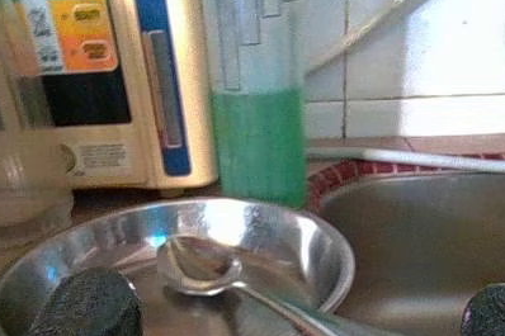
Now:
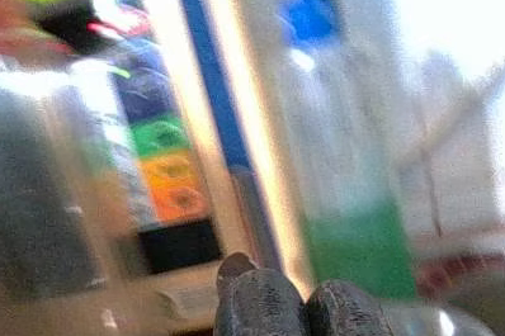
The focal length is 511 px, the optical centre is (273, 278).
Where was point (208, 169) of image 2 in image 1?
[120, 21]
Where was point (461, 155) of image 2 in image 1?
[375, 62]
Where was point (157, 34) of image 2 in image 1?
out of view
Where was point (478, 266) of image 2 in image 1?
[368, 170]
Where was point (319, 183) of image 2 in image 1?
[228, 58]
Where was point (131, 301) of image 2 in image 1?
[30, 148]
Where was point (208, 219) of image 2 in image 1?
[116, 75]
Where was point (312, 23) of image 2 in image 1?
out of view
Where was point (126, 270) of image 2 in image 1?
[27, 117]
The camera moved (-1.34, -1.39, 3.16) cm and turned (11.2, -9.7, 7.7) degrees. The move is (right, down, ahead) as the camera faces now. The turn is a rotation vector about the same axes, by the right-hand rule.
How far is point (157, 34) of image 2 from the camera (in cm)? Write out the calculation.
Same point in image 1: out of view, so can't triangulate
Estimated depth ≈ 28.0 cm
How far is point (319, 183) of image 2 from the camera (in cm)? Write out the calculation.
Same point in image 1: (228, 58)
Lens distortion: small
With the camera's turn undone = (228, 58) rotated by (-11.2, 9.7, -7.7) degrees = (294, 171)
Parallax in x = 294 − 319 = -25 px
Pixels from centre = 294 − 273 = 21 px
Depth = (focal length × move right − pixels from centre × move ahead) ÷ parallax = (511 × (-1.34) − 21 × 3.16) ÷ (-25) = (-684.74 − 66.36) ÷ (-25) = -751.1 ÷ (-25) = 30.0 cm
